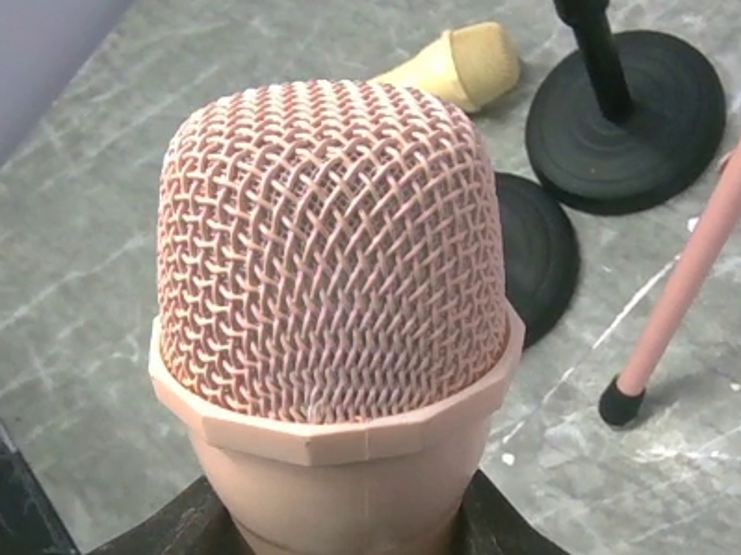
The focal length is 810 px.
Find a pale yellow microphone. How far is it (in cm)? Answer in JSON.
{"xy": [461, 69], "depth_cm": 46.7}
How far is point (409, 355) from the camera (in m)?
0.096
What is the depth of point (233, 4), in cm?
62.8
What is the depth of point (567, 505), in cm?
42.4
